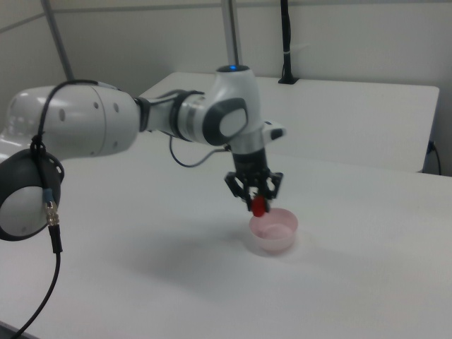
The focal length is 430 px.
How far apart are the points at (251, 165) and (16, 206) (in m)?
0.517
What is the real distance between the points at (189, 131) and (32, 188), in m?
0.355
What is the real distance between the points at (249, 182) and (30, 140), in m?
0.525
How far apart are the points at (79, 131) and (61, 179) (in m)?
0.071
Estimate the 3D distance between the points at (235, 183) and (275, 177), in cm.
10.5
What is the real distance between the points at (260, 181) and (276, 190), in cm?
4.1
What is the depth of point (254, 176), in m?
0.966
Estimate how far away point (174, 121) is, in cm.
84.2
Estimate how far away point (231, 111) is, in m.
0.801
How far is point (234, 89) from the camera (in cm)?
82.4
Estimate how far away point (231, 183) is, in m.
0.999
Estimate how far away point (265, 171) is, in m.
0.952
